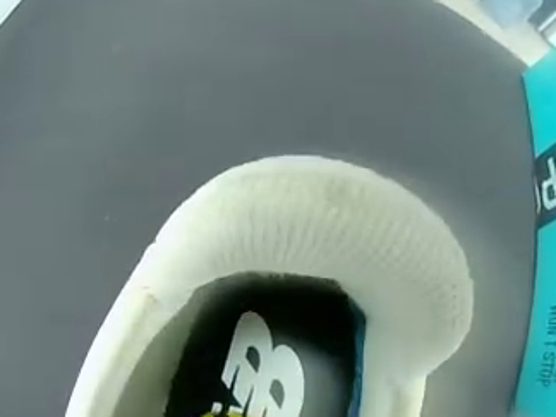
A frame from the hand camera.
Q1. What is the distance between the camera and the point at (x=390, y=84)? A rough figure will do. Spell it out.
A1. Twenty-one centimetres

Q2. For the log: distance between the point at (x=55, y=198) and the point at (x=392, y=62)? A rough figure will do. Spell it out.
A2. Twenty-one centimetres

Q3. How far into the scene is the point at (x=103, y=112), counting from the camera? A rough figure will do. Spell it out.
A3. Sixteen centimetres

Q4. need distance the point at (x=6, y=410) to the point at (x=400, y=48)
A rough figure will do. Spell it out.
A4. Thirty-one centimetres

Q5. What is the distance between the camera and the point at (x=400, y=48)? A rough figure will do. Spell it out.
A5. Twenty-two centimetres

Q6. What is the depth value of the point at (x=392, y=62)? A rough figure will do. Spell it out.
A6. Twenty-one centimetres

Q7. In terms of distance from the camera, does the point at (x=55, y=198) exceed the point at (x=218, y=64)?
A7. No

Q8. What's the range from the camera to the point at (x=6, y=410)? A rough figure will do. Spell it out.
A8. Eleven centimetres

